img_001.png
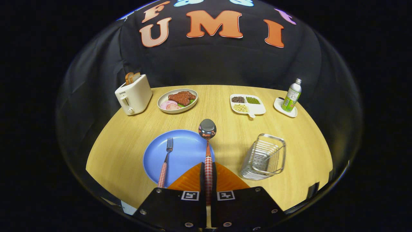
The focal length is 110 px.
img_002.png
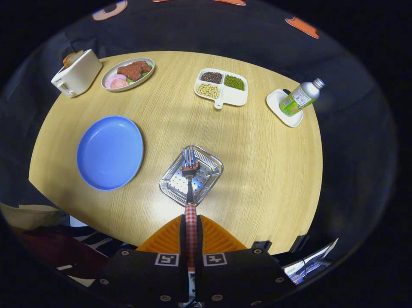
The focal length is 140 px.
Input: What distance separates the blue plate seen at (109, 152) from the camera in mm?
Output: 289 mm
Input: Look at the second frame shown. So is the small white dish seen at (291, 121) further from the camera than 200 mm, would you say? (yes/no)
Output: yes
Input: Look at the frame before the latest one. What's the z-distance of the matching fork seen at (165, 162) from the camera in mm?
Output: 236 mm
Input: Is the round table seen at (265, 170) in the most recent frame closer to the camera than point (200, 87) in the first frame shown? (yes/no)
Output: yes
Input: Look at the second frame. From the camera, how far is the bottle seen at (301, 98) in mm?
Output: 266 mm
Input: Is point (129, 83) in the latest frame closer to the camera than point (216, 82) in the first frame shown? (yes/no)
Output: yes
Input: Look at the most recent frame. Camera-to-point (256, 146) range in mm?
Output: 335 mm
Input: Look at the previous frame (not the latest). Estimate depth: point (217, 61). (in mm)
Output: 579 mm
